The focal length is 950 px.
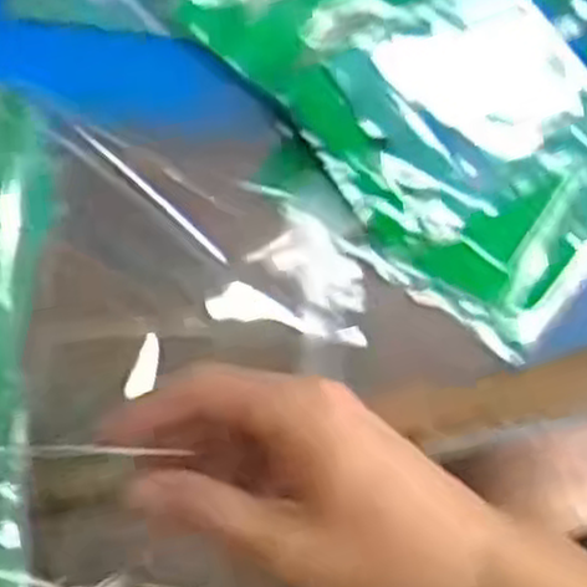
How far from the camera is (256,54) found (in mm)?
486

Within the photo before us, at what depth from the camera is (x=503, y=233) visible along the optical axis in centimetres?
45.3

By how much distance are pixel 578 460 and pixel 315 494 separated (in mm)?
202

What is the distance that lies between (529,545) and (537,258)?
6.14 inches

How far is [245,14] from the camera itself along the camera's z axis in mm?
494

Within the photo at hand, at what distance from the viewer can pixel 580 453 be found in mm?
473

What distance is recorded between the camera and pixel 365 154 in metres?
0.45

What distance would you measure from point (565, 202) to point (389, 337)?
10.7 centimetres

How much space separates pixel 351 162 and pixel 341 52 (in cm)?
6.9

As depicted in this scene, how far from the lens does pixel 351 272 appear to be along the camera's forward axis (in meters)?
0.44

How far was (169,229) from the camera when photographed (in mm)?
420

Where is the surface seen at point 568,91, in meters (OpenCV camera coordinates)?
(0.131, -0.095, 0.481)

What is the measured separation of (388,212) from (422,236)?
0.062 ft

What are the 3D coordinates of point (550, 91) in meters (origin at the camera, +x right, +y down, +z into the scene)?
(0.122, -0.095, 0.480)

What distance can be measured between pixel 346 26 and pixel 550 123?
10.9cm

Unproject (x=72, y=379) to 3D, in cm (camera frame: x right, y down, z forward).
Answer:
(-10.3, 4.0, 43.4)

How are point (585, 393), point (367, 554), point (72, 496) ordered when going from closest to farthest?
point (367, 554) < point (72, 496) < point (585, 393)

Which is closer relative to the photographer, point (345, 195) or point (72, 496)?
point (72, 496)

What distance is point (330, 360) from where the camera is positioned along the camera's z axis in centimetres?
42.3

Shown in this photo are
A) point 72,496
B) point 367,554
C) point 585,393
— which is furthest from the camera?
point 585,393

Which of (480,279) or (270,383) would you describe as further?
(480,279)

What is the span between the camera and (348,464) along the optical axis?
31.8 cm
